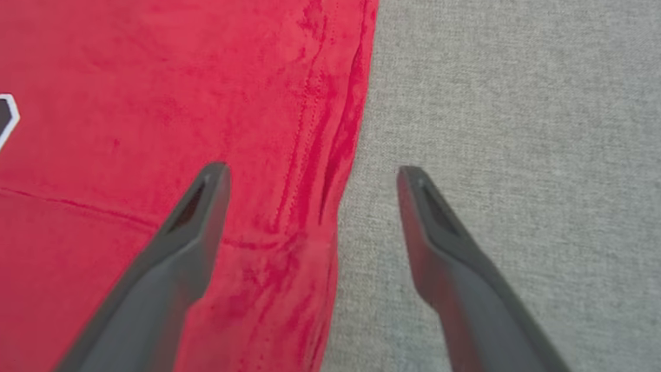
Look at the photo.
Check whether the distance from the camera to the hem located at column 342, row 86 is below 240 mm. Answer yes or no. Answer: yes
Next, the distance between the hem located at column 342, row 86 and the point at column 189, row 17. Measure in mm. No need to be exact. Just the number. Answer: 87
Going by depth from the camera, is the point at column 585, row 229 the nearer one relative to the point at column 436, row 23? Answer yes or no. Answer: yes
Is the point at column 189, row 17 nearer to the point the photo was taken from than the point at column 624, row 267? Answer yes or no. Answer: no
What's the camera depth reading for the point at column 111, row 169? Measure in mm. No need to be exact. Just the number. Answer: 165
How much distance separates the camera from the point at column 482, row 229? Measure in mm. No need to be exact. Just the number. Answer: 154
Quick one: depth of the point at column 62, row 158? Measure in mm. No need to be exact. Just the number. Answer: 168
